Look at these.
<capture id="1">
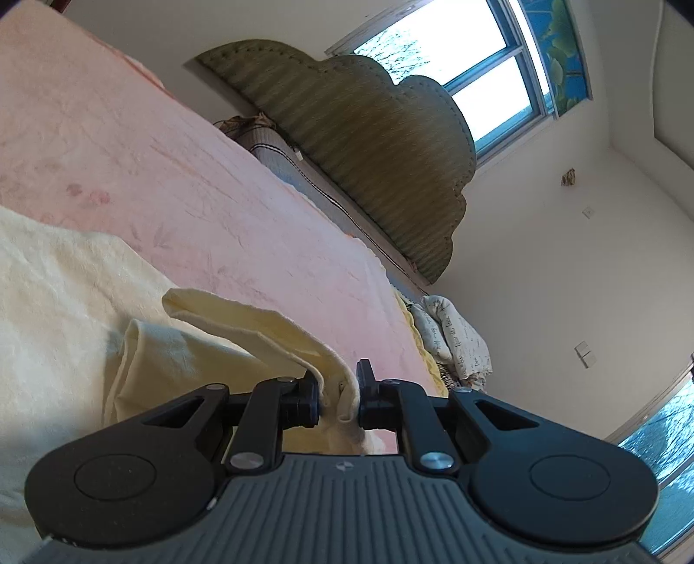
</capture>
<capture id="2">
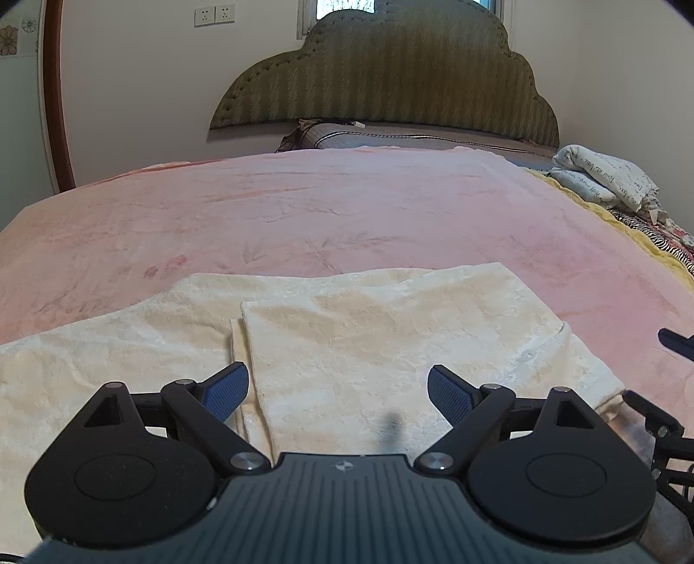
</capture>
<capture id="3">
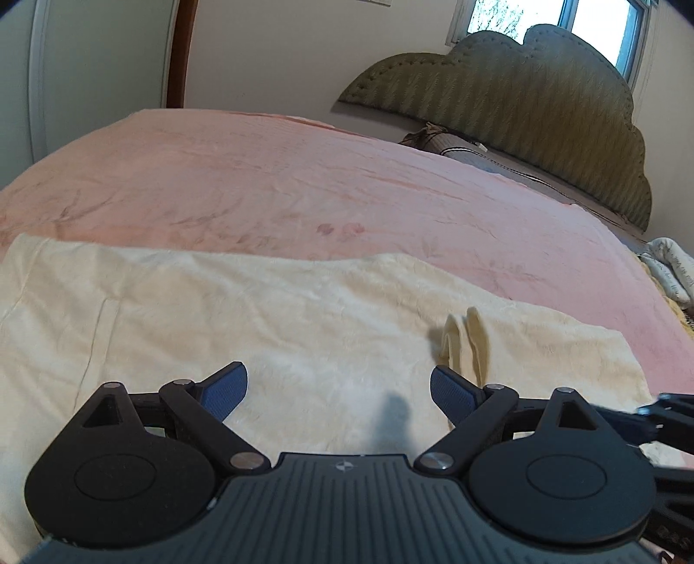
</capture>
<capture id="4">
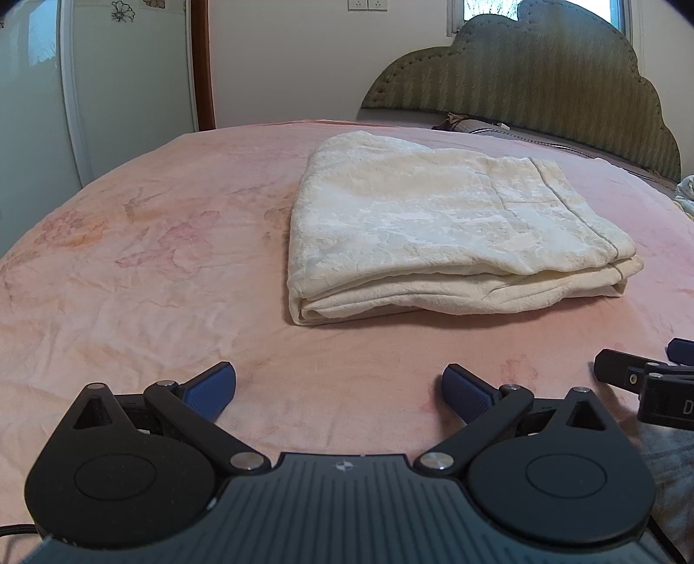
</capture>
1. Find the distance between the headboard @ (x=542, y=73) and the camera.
Approximately 1.05 m
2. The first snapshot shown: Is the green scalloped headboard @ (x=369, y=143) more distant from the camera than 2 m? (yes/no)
No
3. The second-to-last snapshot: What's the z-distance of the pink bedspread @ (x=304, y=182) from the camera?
Approximately 0.39 m
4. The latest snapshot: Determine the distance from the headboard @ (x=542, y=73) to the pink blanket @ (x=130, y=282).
Approximately 1.74 m
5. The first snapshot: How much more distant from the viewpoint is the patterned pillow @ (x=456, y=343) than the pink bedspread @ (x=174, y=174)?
Approximately 0.73 m
